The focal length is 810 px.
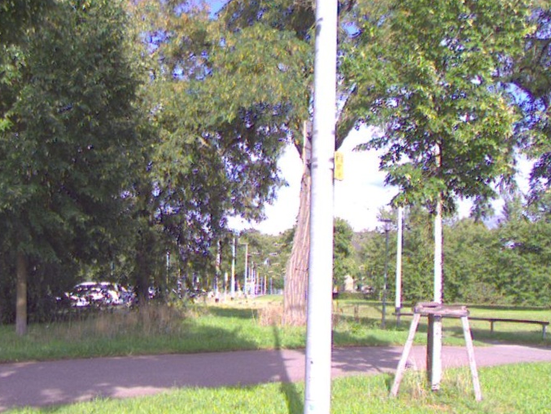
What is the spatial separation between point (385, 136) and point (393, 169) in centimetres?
91

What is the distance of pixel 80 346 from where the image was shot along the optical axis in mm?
14399

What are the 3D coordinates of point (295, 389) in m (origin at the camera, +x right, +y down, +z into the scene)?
(0.23, 2.34, 10.86)

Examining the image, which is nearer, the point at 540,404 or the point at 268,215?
the point at 540,404

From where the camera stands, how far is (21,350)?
13.4 meters

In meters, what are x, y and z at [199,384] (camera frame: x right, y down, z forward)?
(-1.09, 2.43, 11.44)

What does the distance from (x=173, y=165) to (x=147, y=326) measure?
17.3 ft

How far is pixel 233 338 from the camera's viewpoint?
701 inches

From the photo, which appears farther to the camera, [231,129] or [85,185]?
[231,129]

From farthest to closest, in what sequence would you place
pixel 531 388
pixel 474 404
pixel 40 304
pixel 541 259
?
pixel 541 259, pixel 40 304, pixel 531 388, pixel 474 404

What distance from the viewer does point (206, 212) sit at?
96.7ft

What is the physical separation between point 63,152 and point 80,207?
1619 mm

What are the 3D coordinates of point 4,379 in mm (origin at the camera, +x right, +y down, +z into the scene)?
(-3769, 2294, 10709)

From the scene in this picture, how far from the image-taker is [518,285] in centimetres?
6438

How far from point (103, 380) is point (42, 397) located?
1.80 meters

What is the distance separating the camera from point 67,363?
12.8 meters

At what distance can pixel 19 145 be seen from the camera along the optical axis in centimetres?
1465

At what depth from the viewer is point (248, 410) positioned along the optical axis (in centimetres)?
893

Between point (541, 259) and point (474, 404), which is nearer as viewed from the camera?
point (474, 404)

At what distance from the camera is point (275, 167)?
24.9m

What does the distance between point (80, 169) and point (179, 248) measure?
1625cm

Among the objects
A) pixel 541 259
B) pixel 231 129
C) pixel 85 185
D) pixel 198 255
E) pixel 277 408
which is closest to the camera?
pixel 277 408

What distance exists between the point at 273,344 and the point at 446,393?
8066 millimetres
